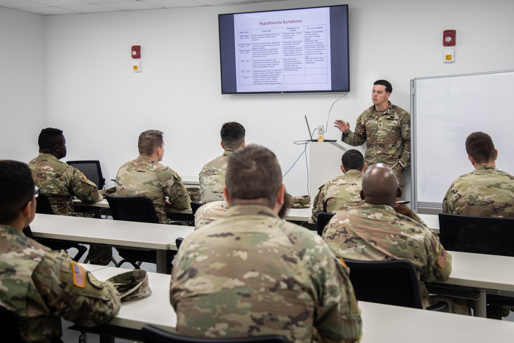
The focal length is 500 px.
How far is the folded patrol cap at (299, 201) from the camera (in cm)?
427.3
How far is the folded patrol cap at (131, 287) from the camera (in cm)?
202.1
